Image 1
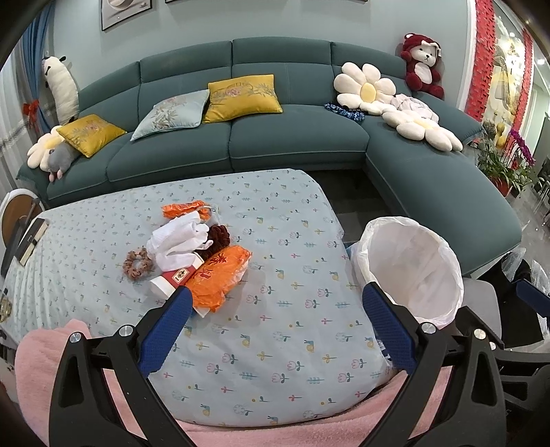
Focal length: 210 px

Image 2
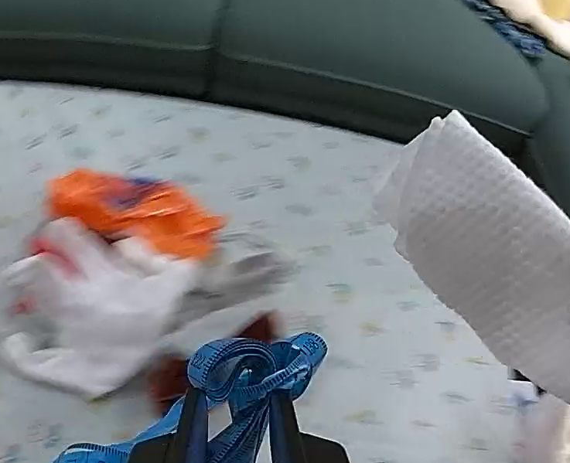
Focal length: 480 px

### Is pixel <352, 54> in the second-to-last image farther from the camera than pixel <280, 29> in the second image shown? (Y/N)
Y

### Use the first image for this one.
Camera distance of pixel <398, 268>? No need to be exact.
around 0.49 m

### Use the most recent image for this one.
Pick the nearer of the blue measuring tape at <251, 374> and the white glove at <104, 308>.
the blue measuring tape

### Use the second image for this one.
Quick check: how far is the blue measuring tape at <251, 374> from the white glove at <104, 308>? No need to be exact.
around 0.17 m

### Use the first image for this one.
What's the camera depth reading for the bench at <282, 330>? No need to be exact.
around 0.30 m

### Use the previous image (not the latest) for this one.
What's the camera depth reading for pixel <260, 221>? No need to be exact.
around 0.46 m

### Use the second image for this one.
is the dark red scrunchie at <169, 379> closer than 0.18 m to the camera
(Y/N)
N

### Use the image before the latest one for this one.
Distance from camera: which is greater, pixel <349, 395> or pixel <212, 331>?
pixel <212, 331>

